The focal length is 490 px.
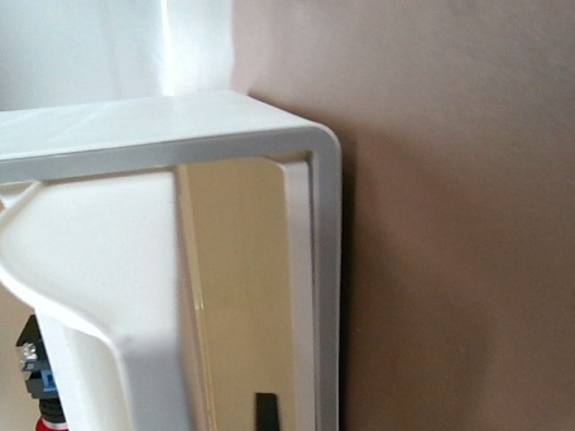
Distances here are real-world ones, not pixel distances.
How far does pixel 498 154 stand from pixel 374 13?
10.2cm

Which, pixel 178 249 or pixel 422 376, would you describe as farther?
pixel 422 376

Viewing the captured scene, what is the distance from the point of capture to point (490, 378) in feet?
0.474

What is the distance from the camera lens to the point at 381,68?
0.209 m

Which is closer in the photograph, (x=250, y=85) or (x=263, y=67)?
(x=263, y=67)

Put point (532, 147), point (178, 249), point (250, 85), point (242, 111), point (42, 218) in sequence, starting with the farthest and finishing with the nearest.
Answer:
point (250, 85) → point (242, 111) → point (42, 218) → point (178, 249) → point (532, 147)

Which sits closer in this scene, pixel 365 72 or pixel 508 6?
pixel 508 6

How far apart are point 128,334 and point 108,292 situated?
0.071 ft

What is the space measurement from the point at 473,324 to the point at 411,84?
3.43 inches

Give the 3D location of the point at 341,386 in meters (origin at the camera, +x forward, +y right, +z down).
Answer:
(0.294, 0.033, 0.104)

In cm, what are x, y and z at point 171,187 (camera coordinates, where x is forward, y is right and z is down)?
(21.0, -5.0, -1.2)

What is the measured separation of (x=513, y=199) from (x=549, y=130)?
20 mm

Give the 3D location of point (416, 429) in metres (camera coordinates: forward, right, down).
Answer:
(0.194, 0.052, 0.086)

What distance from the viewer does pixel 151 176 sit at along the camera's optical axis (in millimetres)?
229

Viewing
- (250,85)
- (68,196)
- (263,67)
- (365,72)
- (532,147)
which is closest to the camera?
(532,147)

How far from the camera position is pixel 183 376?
0.104 meters

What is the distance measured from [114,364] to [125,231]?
0.115 metres

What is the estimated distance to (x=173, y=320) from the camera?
4.18 inches

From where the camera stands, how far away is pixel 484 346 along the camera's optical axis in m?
0.147

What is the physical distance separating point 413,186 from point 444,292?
0.134 feet

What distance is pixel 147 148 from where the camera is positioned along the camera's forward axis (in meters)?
0.220

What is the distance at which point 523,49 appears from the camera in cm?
12.6

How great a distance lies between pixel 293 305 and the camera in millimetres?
265
